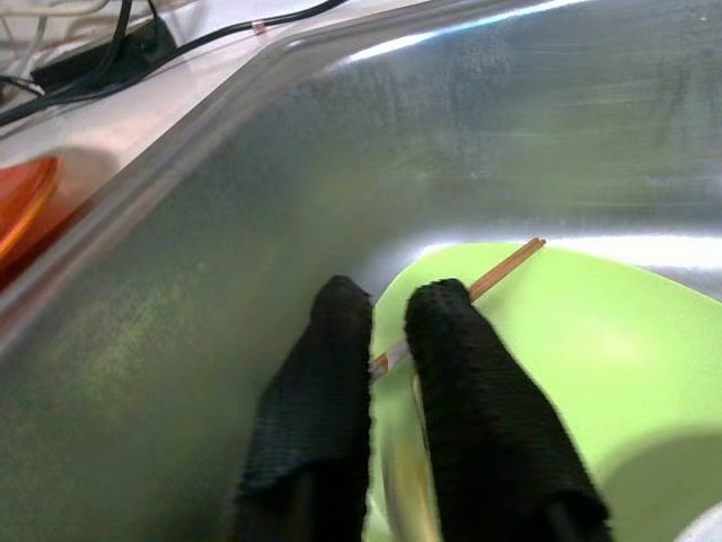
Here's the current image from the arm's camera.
(1) Let me know the depth of the point at (149, 20).
[A] 179 millimeters
[B] 264 millimeters
[C] 576 millimeters
[D] 390 millimeters
Solution: [D]
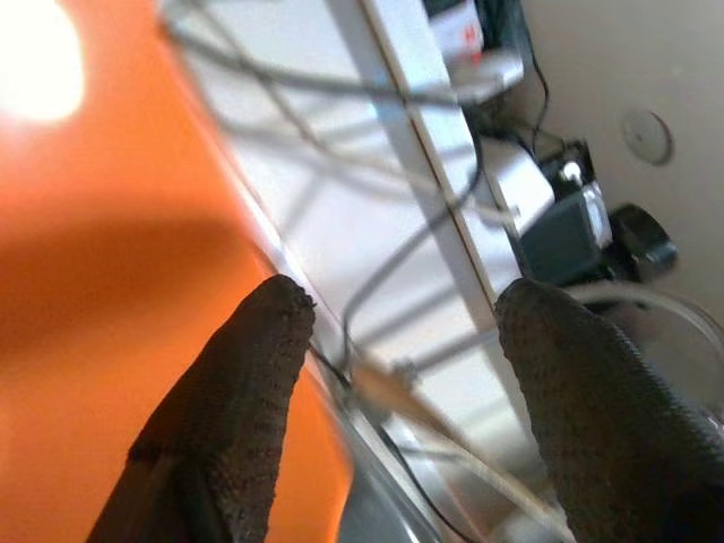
(2) Let me know the depth of the point at (302, 163).
[A] 272 millimeters
[B] 418 millimeters
Solution: [B]
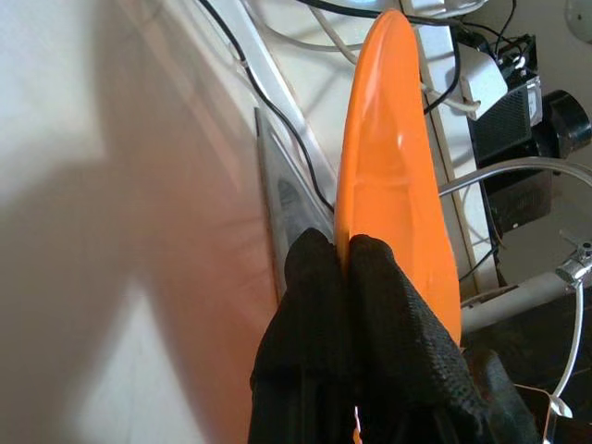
(3) Let me know the depth of the point at (288, 79).
[A] 852 millimeters
[B] 472 millimeters
[C] 1540 millimeters
Solution: [B]
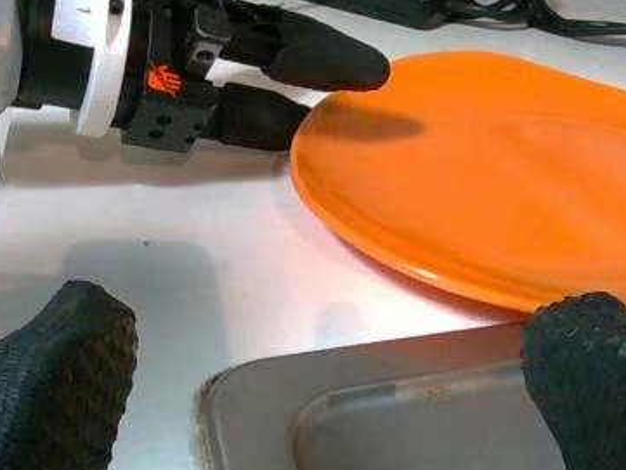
(4) Let me know the depth of the point at (547, 309).
[A] 29 millimeters
[B] 44 millimeters
[C] 98 millimeters
[D] 66 millimeters
Solution: [C]
